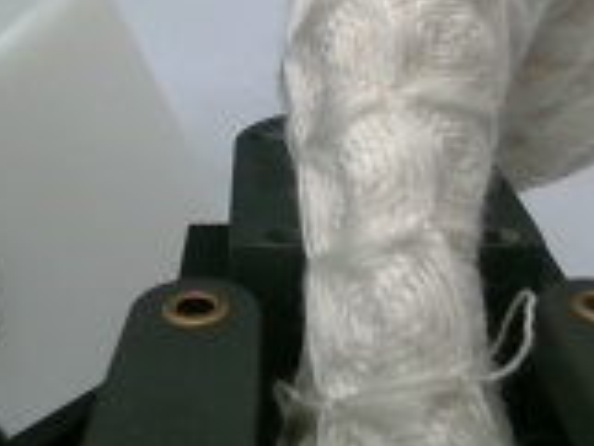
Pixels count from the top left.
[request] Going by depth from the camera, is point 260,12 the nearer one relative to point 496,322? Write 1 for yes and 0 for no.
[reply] 0
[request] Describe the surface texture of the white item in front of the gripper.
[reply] Fuzzy, ridged and stringy
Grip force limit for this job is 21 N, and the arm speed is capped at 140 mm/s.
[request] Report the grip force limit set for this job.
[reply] 21 N
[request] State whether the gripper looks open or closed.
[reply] The gripper's dark jaws look spread apart, so it appears open.
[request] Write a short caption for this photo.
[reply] White fibrous bundle at a dark gripper
